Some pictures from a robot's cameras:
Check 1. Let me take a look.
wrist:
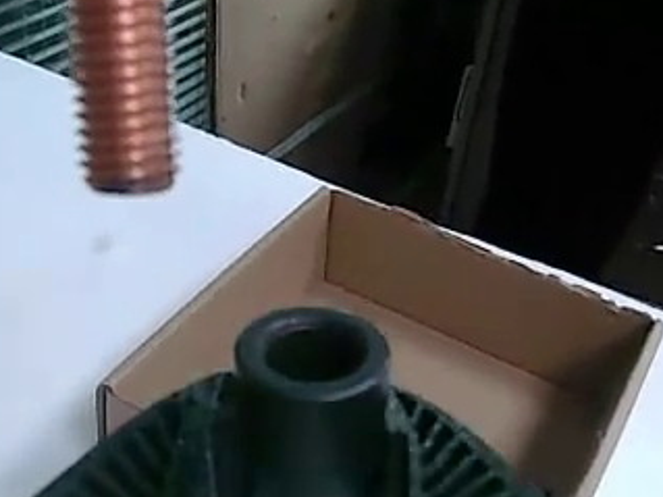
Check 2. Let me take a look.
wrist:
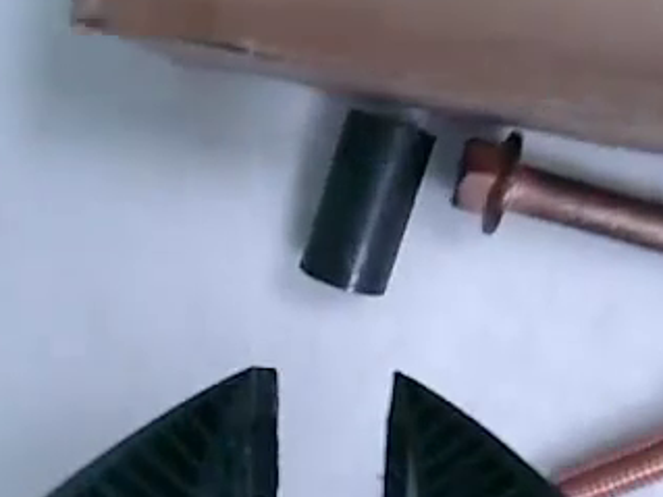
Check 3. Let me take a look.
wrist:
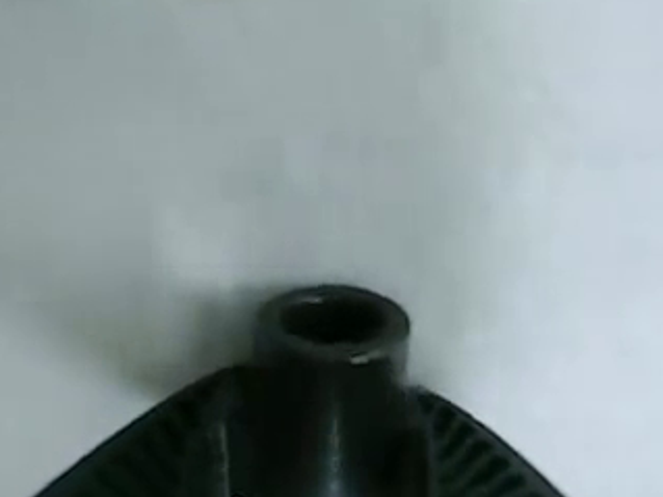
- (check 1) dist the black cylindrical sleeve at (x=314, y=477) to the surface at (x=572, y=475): 26 cm
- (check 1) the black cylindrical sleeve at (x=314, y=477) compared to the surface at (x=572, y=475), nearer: the black cylindrical sleeve at (x=314, y=477)
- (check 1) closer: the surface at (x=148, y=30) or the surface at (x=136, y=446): the surface at (x=148, y=30)
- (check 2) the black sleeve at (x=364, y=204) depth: 18 cm
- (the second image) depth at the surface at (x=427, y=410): 13 cm
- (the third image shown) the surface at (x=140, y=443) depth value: 12 cm
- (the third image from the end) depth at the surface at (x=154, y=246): 45 cm
